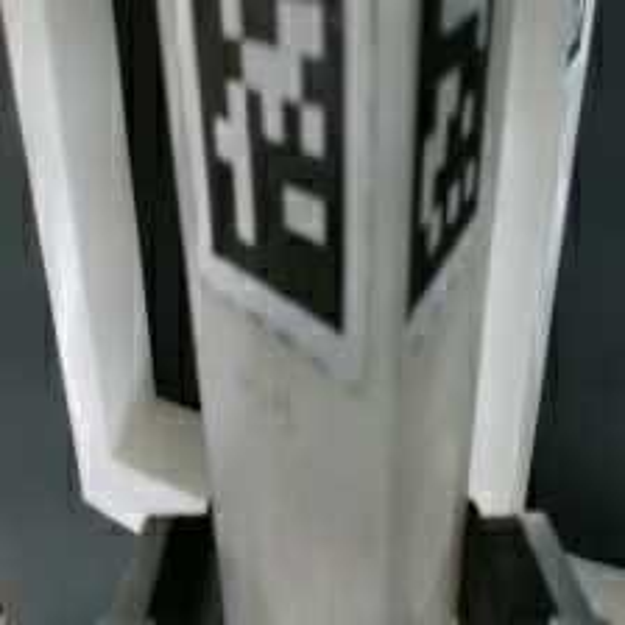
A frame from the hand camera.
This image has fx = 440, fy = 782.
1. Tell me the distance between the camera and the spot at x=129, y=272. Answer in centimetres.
19.5 centimeters
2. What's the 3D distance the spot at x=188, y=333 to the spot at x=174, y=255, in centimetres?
2.1 centimeters
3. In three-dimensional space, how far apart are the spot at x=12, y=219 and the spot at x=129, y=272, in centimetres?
8.0 centimeters
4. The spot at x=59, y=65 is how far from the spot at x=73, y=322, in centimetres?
5.7 centimeters
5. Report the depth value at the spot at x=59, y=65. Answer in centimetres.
16.1 centimeters
